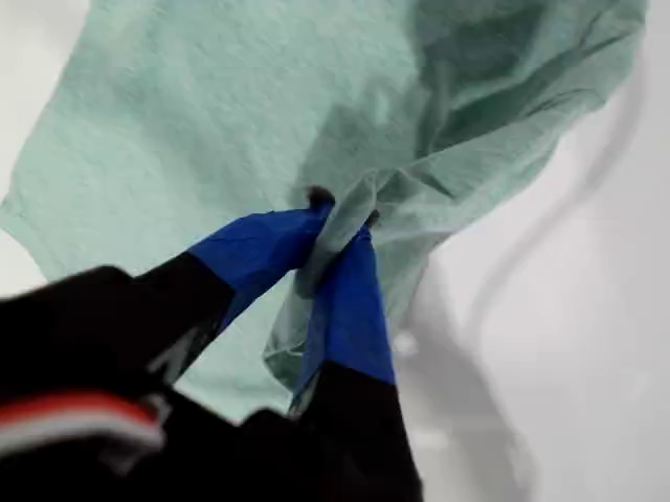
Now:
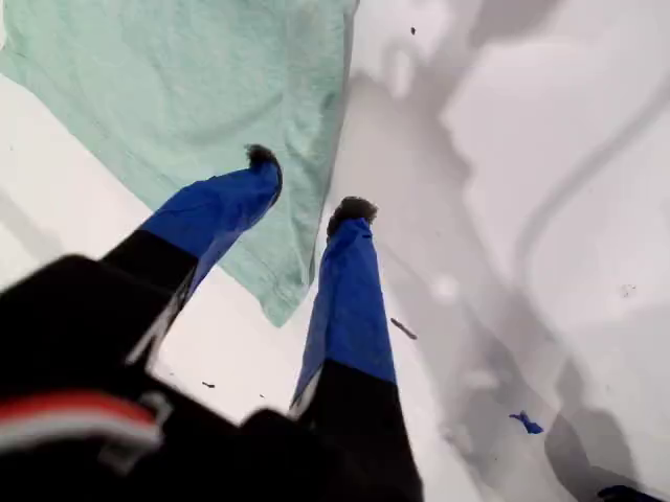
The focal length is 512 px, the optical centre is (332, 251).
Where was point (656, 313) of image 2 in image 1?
out of view
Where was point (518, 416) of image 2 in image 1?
out of view
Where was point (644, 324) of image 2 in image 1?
out of view
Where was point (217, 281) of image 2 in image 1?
hidden
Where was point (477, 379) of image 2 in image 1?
out of view
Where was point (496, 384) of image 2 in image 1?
out of view
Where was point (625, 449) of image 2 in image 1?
out of view
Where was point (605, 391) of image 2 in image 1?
out of view
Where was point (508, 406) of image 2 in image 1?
out of view
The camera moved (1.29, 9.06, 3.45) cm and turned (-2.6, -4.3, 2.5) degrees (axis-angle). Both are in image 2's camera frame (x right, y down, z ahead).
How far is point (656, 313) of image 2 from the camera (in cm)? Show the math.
In image 1: out of view, so can't triangulate
Depth ≈ 20.1 cm
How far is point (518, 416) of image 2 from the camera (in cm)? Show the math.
In image 1: out of view, so can't triangulate
Depth ≈ 24.2 cm
